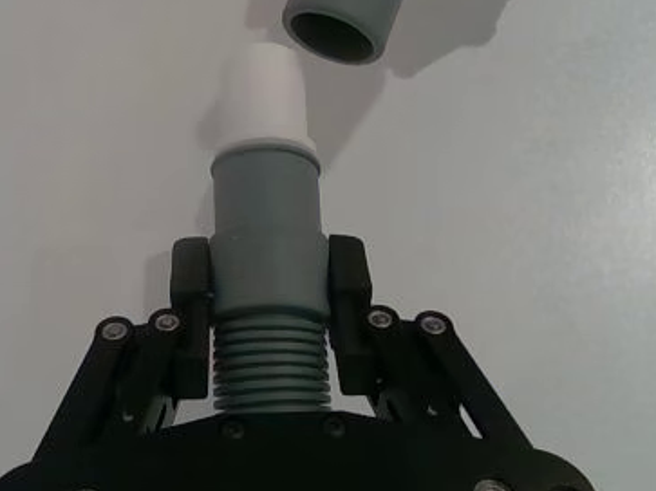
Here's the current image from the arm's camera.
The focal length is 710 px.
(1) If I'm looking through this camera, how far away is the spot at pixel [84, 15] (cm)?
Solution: 29.1 centimeters.
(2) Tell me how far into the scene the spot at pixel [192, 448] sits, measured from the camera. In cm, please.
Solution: 11.7 centimeters.
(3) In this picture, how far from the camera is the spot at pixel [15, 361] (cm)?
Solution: 24.3 centimeters.
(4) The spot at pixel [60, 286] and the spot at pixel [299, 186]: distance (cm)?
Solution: 12.9 centimeters.
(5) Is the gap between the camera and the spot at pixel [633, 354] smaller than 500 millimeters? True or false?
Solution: True.
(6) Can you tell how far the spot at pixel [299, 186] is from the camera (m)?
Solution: 0.165 meters.
